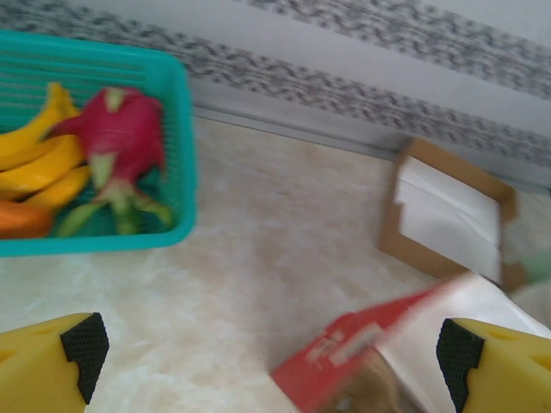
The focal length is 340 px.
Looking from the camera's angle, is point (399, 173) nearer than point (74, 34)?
No

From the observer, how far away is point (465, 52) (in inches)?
18.54

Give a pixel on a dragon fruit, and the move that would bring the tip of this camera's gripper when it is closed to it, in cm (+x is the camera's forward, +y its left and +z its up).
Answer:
[121, 138], offset (26.8, 16.0, 11.1)

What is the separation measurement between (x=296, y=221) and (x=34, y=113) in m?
0.376

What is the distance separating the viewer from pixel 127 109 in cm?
37.1

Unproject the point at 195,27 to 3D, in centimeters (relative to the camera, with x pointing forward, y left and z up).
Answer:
(44.8, 10.0, 24.2)

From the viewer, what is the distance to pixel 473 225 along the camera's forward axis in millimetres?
566

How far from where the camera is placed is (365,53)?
477 millimetres

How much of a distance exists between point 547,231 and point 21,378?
32.93 inches

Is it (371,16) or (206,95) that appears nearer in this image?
(371,16)

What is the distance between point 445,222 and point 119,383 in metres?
0.512

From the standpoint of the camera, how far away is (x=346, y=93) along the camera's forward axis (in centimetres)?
54.0

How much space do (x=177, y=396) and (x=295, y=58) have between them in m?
0.455

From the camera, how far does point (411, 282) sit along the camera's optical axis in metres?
0.503

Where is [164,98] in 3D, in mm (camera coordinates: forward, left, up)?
(438, 136, 144)

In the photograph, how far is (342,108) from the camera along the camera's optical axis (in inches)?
22.32

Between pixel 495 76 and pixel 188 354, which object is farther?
pixel 495 76

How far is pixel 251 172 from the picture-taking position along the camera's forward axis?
51.2cm
